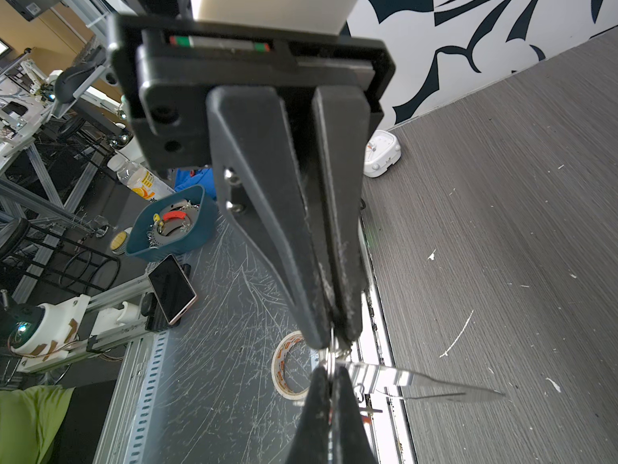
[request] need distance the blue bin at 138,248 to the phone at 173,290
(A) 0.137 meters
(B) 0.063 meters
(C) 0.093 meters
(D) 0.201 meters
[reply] (D)
